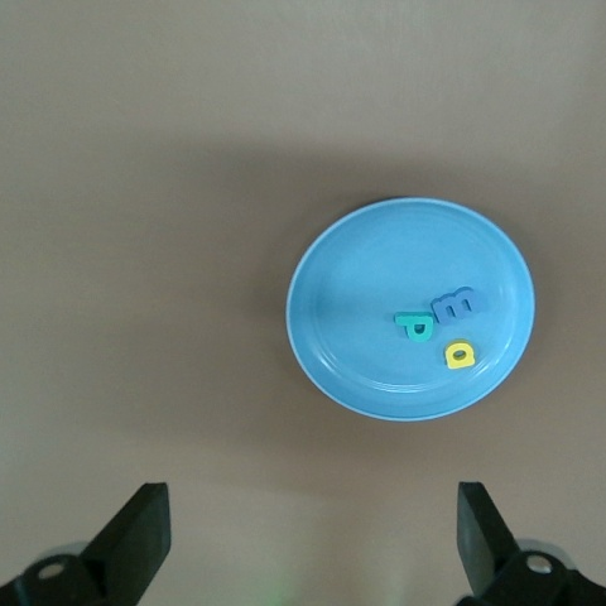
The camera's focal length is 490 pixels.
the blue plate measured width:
0.196 meters
